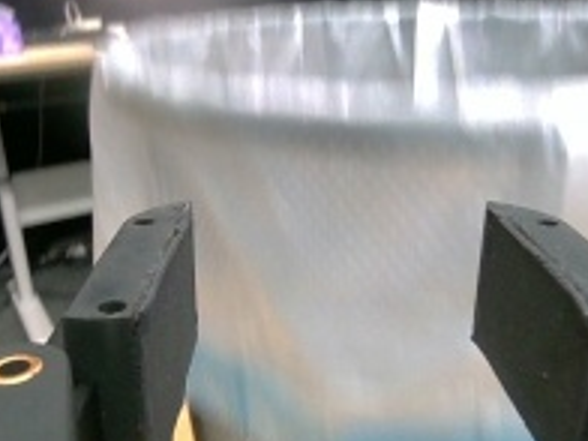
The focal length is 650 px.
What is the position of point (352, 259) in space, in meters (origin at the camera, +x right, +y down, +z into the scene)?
(0.013, 0.009, 0.150)

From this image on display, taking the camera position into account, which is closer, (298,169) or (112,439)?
(112,439)

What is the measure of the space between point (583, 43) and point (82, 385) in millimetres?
310

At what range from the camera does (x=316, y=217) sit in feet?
0.486

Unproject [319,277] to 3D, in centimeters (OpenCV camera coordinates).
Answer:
(0.6, 1.3, 15.3)

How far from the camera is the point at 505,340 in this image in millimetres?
97

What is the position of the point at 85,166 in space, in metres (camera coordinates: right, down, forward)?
(-0.636, -0.164, 1.965)

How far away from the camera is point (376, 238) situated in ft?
0.483

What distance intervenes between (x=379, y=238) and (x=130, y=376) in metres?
0.085

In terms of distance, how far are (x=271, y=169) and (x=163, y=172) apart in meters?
0.037

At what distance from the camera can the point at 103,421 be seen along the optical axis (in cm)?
7.4

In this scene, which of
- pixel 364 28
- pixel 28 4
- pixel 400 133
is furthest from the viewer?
pixel 28 4

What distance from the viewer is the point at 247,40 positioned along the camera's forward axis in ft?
0.984

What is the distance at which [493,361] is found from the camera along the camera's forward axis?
4.09 inches

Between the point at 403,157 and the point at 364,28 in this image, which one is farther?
the point at 364,28

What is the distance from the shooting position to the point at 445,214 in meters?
0.144

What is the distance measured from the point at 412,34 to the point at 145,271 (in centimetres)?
28.0

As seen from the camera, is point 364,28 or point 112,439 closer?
point 112,439

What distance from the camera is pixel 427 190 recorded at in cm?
14.2

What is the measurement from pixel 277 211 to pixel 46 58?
1361mm

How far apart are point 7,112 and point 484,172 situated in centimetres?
196.6

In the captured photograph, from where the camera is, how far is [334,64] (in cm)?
32.8

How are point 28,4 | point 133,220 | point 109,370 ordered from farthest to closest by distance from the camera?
point 28,4, point 133,220, point 109,370
